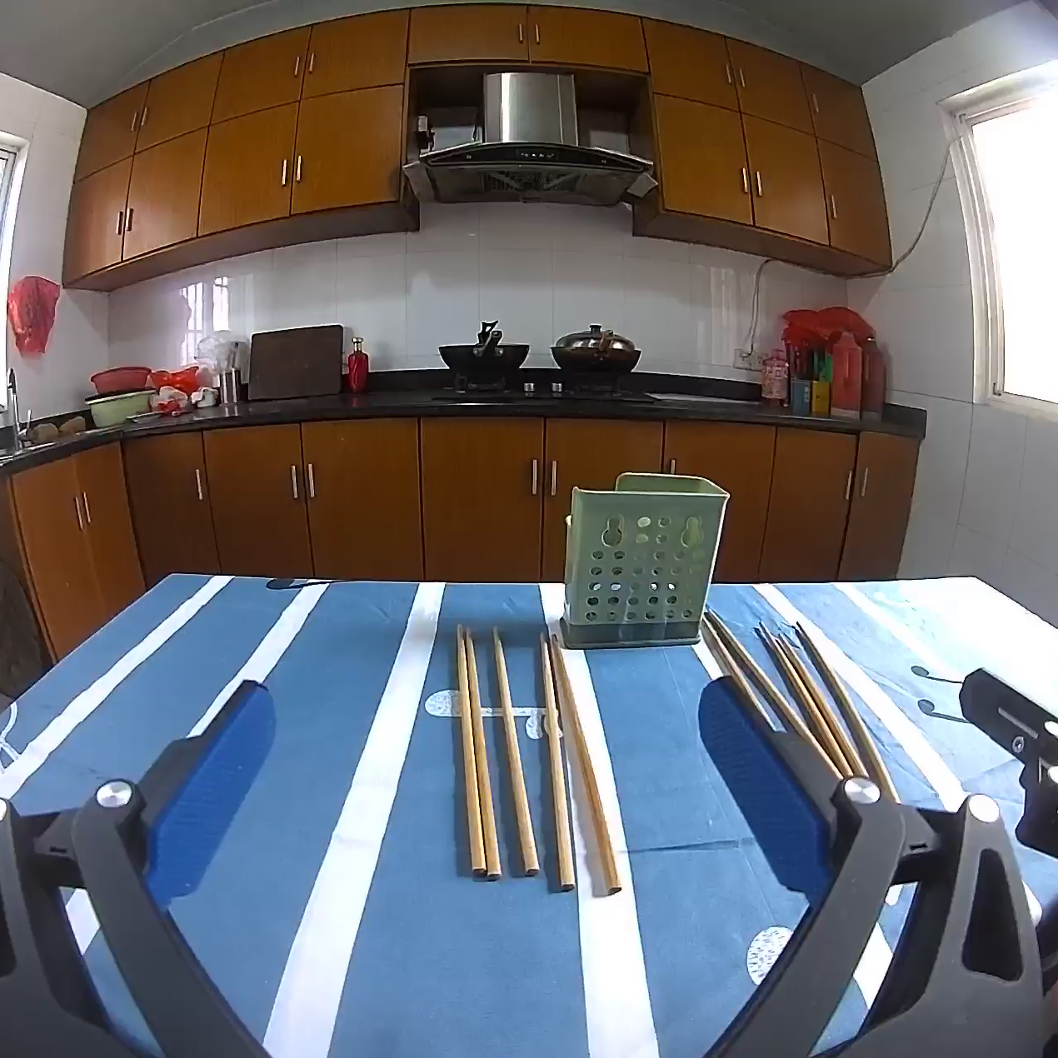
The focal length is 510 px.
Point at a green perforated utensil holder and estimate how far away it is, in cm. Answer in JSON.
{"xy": [641, 543], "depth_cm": 40.7}
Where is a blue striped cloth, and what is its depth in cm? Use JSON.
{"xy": [341, 923], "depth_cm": 18.6}
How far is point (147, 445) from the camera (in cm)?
151.4
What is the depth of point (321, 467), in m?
1.545
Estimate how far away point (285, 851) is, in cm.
22.4
